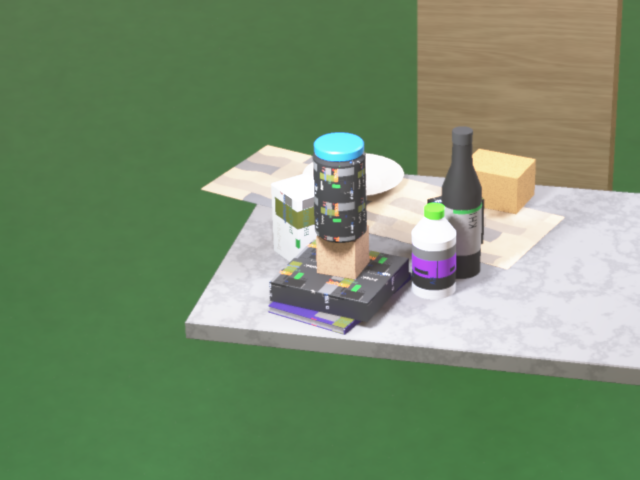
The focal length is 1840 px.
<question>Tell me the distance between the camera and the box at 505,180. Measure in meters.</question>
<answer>I'd estimate 2.93 meters.</answer>
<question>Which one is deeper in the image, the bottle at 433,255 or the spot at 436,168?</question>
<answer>It would be the spot at 436,168.</answer>
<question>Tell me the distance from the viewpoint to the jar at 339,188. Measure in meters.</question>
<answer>Maybe 2.60 meters.</answer>
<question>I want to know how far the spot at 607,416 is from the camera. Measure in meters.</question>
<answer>Roughly 4.11 meters.</answer>
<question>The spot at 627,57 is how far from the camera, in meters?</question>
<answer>I'd estimate 6.00 meters.</answer>
